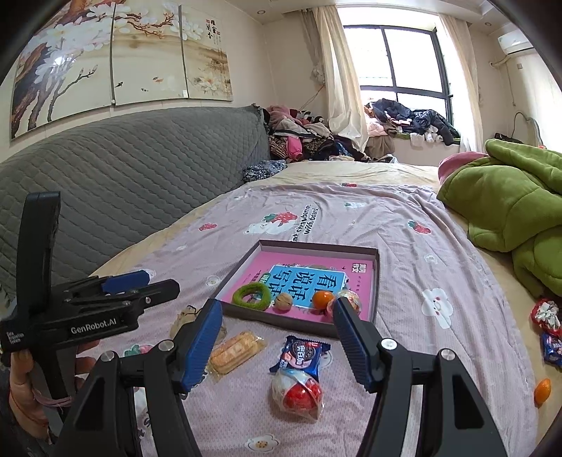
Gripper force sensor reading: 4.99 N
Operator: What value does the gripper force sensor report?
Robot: The gripper force sensor reports 4.99 N.
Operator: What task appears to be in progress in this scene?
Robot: Sorting items into a tray
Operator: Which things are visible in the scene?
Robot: Bed, tray, packets, clothes, window, curtains, green blanket
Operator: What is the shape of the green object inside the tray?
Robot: The green object is ring-shaped.
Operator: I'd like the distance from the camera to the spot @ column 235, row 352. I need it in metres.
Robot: 0.28m
